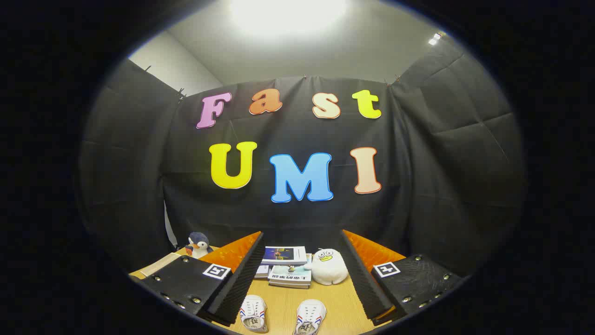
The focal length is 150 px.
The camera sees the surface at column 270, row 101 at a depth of 97.5 centimeters.
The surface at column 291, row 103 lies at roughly 95.7 centimeters from the camera.
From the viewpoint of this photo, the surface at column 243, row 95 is 98.6 centimeters away.
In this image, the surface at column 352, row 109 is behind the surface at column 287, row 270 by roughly 42.5 centimeters.
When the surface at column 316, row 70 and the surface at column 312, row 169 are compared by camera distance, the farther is the surface at column 316, row 70.
